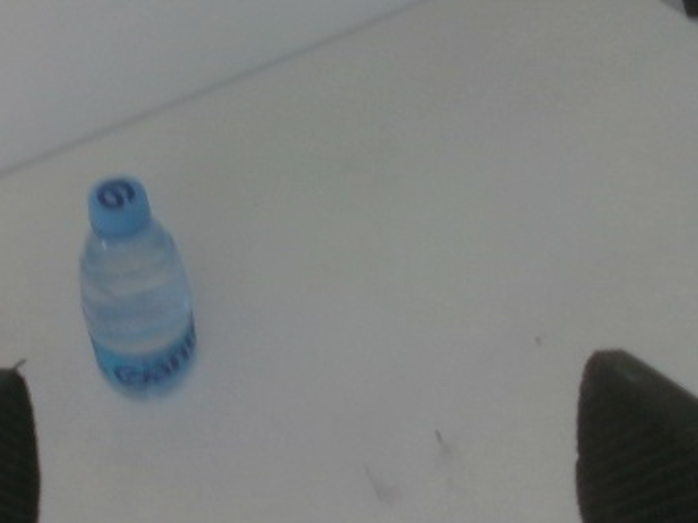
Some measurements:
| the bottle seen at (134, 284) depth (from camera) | 47 centimeters |
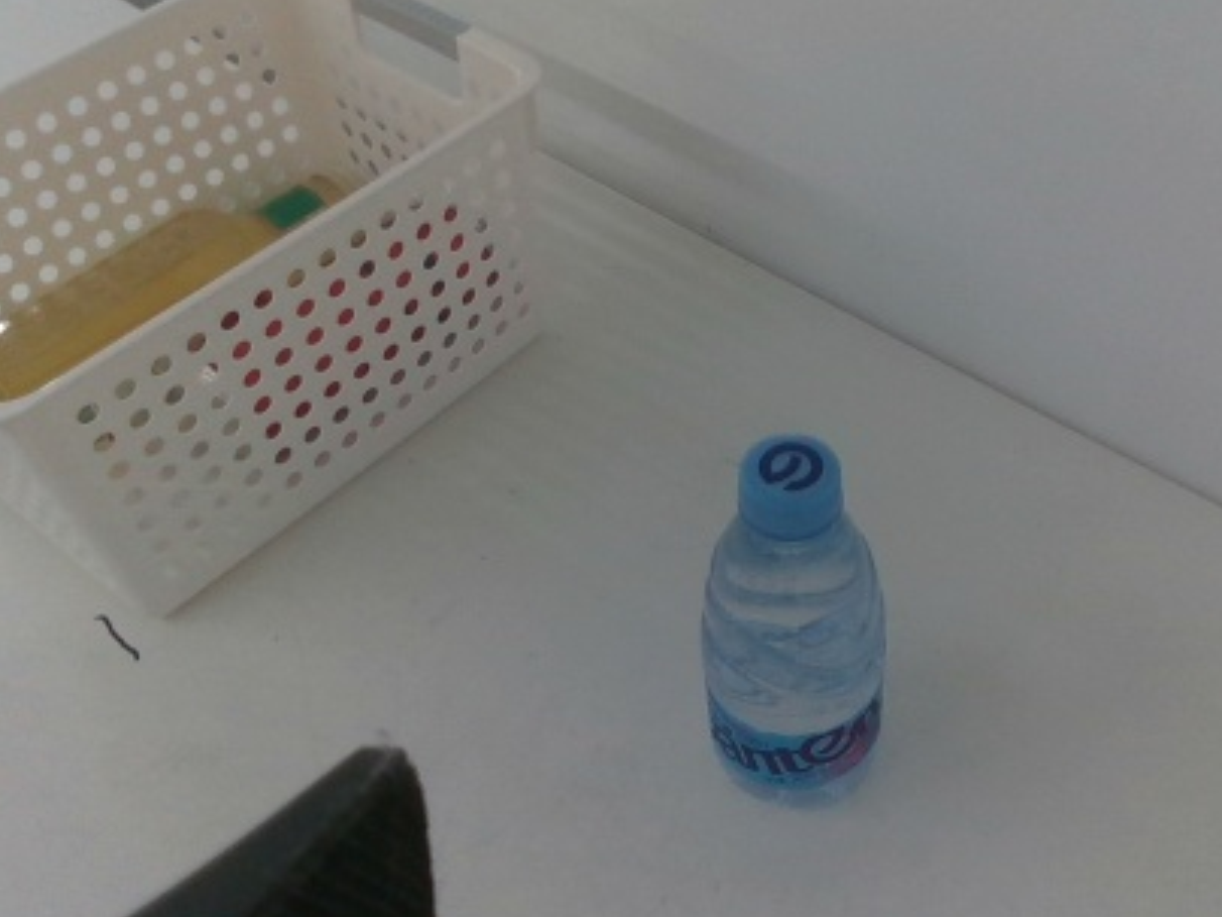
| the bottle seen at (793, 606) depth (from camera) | 42 centimeters |
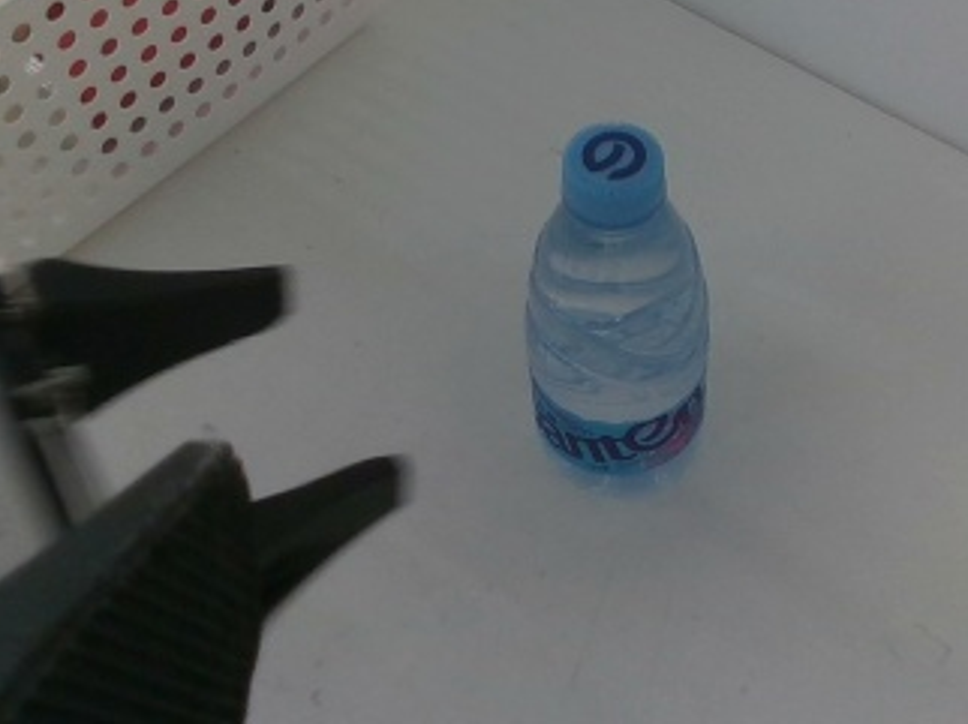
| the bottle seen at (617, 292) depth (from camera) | 42 centimeters |
